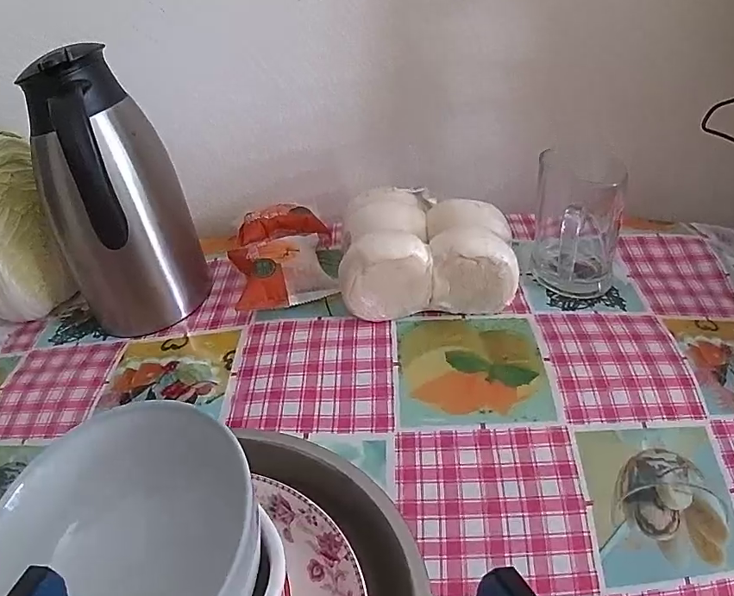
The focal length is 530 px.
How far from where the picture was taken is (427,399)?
37.5cm

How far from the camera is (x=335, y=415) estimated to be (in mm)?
372

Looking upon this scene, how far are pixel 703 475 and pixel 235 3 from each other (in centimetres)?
58.6

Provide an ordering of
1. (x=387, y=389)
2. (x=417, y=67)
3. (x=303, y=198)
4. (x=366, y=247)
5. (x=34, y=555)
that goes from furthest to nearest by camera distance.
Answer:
(x=303, y=198), (x=417, y=67), (x=366, y=247), (x=387, y=389), (x=34, y=555)

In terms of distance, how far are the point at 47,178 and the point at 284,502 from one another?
348 mm

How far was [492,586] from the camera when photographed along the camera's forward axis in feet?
0.320

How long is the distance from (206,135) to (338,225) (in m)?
0.184

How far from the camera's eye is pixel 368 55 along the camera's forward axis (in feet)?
1.740

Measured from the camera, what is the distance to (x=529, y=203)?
63.5 cm

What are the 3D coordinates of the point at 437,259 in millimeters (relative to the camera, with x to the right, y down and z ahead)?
(56, -32, 419)

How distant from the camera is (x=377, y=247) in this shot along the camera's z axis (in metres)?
0.416

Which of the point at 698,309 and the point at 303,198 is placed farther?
the point at 303,198

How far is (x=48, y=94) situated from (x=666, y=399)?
53.3 centimetres

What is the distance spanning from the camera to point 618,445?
33.2cm

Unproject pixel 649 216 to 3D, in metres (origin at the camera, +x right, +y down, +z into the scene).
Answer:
(0.374, -0.126, 0.628)

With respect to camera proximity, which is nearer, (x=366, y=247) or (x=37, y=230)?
(x=366, y=247)

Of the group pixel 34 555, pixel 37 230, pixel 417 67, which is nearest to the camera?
pixel 34 555

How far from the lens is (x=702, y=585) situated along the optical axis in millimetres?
242

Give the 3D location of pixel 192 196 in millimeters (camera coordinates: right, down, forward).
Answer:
(-205, -131, 616)

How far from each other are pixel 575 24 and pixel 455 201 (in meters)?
0.278

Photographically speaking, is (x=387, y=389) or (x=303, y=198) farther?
(x=303, y=198)

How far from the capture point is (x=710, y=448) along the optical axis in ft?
1.053

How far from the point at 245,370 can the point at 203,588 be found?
29.8 centimetres
